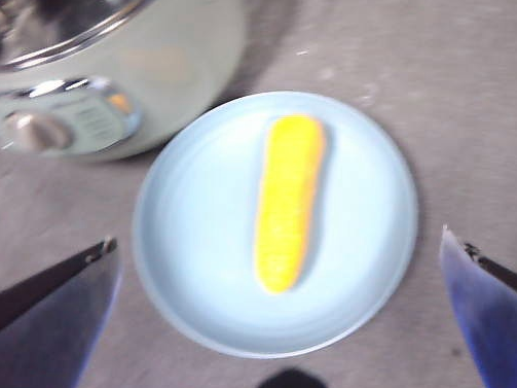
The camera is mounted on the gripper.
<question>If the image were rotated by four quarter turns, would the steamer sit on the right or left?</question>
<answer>left</answer>
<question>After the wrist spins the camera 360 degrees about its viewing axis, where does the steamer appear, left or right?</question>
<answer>left</answer>
